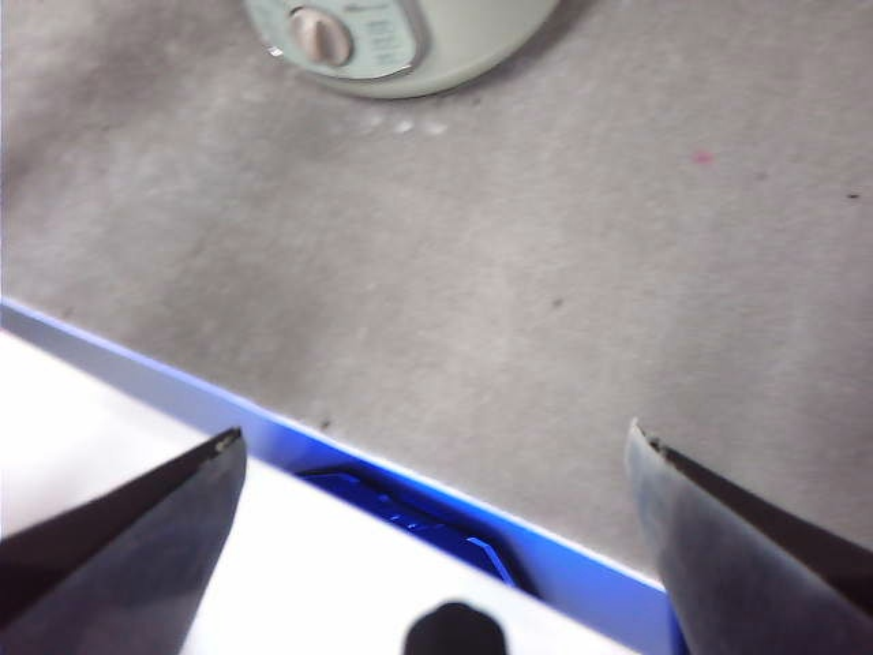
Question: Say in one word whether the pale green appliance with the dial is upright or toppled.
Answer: Upright

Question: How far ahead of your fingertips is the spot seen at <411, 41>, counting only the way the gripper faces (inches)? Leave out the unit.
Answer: 11.4

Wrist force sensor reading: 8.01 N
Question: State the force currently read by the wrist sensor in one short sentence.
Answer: The wrist force sensor reads 8.01 N.

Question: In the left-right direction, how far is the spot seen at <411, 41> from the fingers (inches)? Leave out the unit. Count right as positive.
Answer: -0.8

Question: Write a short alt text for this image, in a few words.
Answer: Gripper above a grey surface near a green appliance

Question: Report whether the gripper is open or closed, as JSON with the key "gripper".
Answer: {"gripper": "open"}

